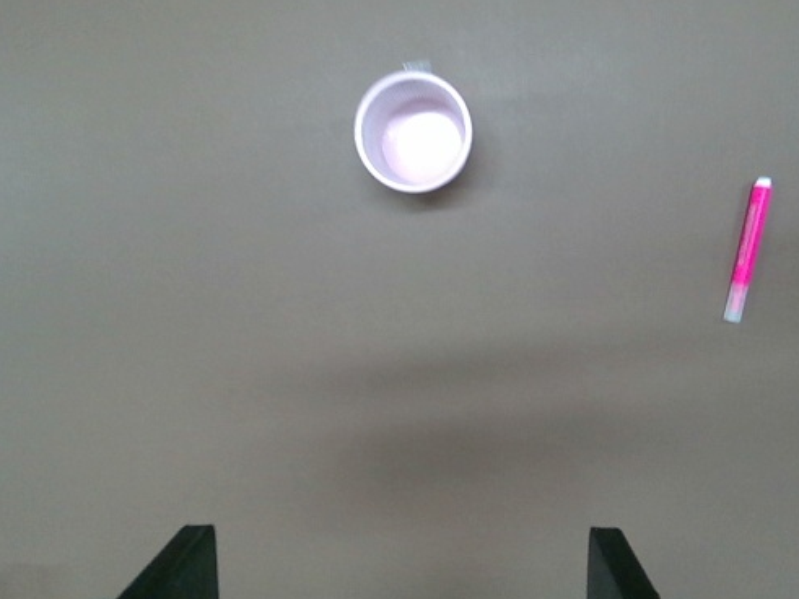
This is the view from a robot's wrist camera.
Input: How far is the cup from the end of the gripper fingers? A rough figure will do.
Output: The gap is 17 inches.
